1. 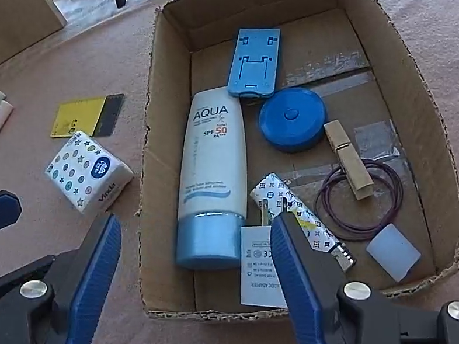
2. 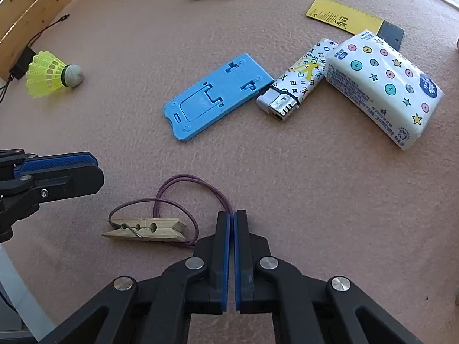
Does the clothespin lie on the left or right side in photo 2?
left
